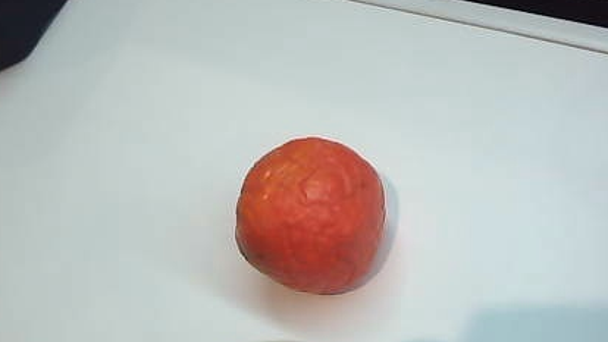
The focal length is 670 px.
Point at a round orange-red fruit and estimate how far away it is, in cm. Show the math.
Location: (310, 206)
Edge pixels: (290, 286), (332, 141)
Apparent size = √((332 − 290)² + (286 − 141)²) = 151 px
Real size ≈ 7.0 cm
Depth = focal length × real size ÷ apparent size = 670 × 7.0 ÷ 151 = 31.1 cm
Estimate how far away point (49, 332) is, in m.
0.408
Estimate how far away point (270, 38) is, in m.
0.429
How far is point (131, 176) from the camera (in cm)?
43.1
